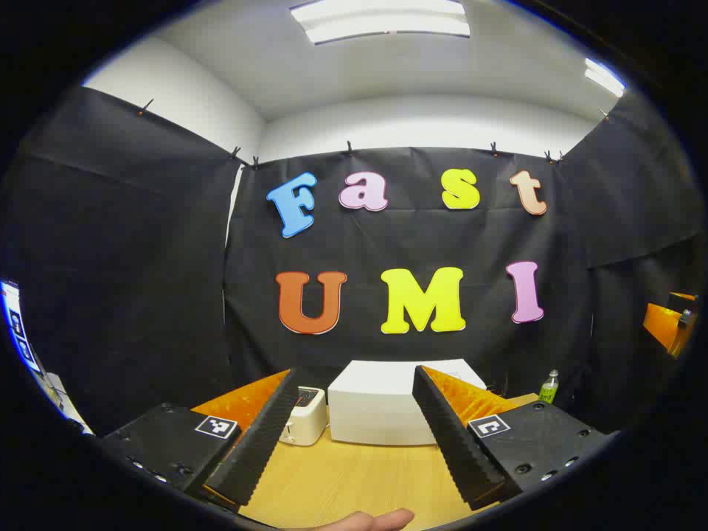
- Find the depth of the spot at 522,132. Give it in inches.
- 46.8 in
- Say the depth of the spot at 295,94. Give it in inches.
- 66.8 in
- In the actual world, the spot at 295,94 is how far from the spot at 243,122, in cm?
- 62.7 cm
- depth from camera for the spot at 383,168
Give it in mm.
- 1088 mm
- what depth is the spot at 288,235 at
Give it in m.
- 1.048 m
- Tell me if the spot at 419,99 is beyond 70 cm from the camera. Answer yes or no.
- Yes
